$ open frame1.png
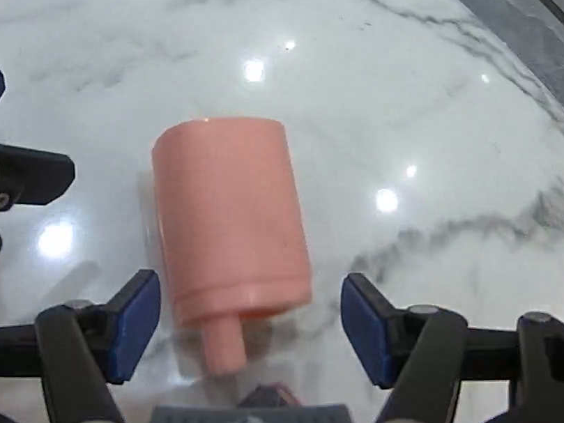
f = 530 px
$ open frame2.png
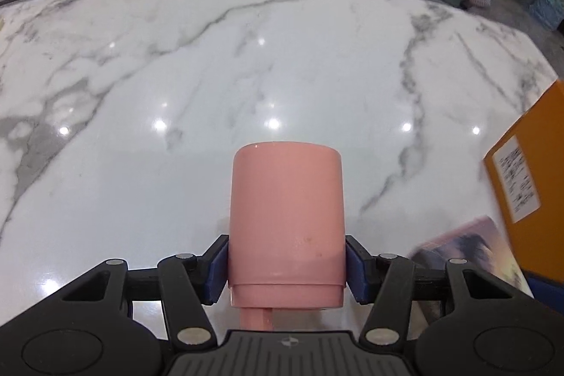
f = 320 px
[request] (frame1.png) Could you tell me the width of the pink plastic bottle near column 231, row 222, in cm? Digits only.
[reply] 5.4
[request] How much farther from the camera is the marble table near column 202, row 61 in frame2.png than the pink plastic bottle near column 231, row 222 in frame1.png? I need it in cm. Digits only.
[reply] 10.0
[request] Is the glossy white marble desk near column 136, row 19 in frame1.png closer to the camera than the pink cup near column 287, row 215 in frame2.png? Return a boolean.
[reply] false
